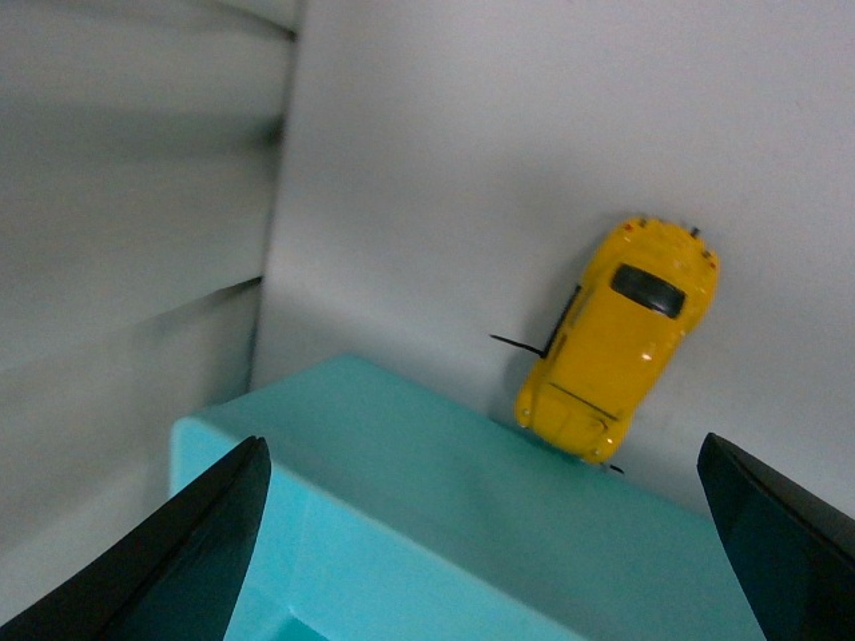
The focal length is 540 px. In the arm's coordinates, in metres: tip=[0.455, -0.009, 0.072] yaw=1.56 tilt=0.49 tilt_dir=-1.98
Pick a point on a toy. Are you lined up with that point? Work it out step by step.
Toy: at (615, 341)
Spot straight below the gripper: (581, 301)
Error right in the image ≈ 0.014 m
Error up in the image ≈ -0.012 m
Image right, in the arm's axes = (cos(yaw), sin(yaw)) = (cos(1.56), sin(1.56)) = (0.011, 1.000)
Image up, in the arm's axes = (-sin(yaw), cos(yaw)) = (-1.000, 0.011)
Move = error right * image right + error up * image up = 0.014 * (0.011, 1.000) + (-0.012) * (-1.000, 0.011) = (0.012, 0.014) m
Goal = tip + move = (0.455, -0.009) + (0.012, 0.014) = (0.467, 0.005) m
Distance to move = sqrt(0.012^2 + 0.014^2) = 0.018 m
Lined up (within 0.02 m)? 0.018 < 0.02, so yes
